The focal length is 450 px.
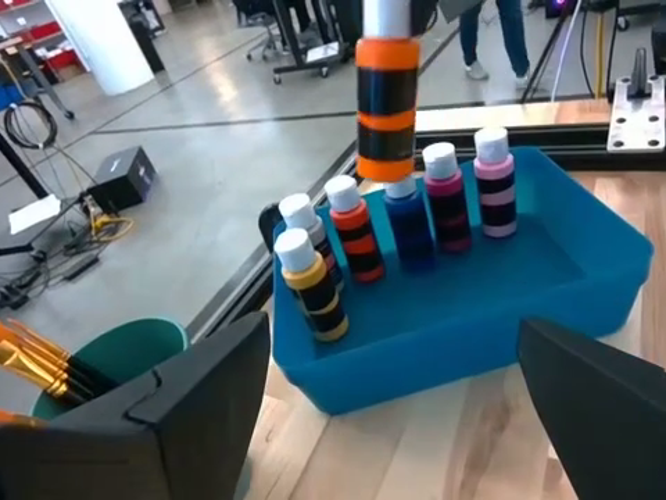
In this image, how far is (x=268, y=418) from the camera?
13.31 inches

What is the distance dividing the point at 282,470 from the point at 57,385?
0.485 feet

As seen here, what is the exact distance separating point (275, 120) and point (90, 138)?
2186 millimetres

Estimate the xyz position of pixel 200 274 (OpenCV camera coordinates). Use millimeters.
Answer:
(-610, 113, 2108)

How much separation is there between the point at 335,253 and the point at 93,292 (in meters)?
2.179

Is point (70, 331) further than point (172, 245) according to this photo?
No

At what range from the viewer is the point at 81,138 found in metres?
4.583

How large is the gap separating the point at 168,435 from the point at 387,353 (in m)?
0.231

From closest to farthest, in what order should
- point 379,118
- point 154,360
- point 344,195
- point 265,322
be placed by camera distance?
1. point 265,322
2. point 379,118
3. point 154,360
4. point 344,195

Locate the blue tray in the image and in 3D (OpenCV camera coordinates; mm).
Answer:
[489,327], at (99, 49, 280)

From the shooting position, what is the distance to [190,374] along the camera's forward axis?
0.074 meters

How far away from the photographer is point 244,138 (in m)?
3.330

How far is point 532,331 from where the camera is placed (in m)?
0.098

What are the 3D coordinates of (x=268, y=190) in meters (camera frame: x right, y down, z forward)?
(-0.364, -0.335, 2.587)

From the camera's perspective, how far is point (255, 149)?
3.127m

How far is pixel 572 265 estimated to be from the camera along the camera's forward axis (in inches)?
14.37

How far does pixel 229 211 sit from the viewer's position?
2518 millimetres

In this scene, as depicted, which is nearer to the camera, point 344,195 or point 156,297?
point 344,195
